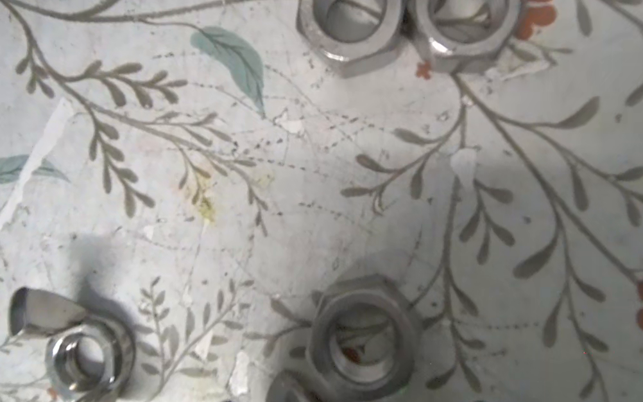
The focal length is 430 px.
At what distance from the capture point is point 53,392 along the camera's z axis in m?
0.123

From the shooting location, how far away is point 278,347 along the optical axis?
0.368 feet

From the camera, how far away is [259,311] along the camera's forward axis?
11.3cm

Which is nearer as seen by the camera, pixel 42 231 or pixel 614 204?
pixel 614 204

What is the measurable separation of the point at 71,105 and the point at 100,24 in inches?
0.86

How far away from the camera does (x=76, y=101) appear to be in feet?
0.396

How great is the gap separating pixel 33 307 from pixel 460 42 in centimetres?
11.1

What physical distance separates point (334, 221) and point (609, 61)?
2.98 inches

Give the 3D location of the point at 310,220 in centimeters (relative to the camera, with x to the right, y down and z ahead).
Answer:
(-0.2, 0.4, 11.0)

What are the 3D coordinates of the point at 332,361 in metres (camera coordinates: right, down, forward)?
(0.003, 0.033, 0.098)

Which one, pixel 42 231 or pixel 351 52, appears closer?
pixel 351 52

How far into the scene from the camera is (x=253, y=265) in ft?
0.370

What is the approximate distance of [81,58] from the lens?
0.120 metres

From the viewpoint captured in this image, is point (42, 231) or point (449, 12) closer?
point (449, 12)

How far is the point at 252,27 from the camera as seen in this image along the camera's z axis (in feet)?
0.367

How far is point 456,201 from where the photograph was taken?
4.08 inches

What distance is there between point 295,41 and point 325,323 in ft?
0.214

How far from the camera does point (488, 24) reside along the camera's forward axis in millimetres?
98

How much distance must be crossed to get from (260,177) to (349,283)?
0.110 ft

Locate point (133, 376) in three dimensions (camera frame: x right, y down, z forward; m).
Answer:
(-0.048, 0.042, 0.119)

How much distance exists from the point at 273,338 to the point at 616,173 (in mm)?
92
